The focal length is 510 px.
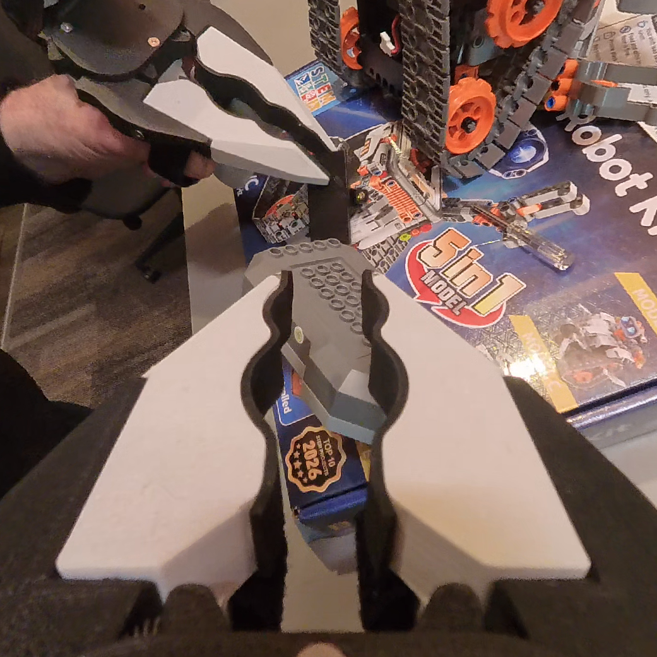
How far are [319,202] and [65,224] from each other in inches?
96.08

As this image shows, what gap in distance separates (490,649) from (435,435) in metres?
0.03

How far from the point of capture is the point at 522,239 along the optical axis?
0.24m

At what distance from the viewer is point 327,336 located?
198 millimetres

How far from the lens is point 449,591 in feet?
0.20

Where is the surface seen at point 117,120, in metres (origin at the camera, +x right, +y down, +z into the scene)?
(-0.108, -0.107, 0.261)

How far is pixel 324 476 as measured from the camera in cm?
23.2

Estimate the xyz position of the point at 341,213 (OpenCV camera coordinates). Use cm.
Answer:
(0.8, -6.5, 28.8)

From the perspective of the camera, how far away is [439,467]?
0.08 metres

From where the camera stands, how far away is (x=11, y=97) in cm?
32.7

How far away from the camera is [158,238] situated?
183.4 cm

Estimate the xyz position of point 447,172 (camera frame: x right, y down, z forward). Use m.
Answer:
(0.063, -0.081, 0.265)

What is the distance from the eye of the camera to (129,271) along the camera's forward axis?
6.597 feet

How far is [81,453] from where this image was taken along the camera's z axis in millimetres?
78
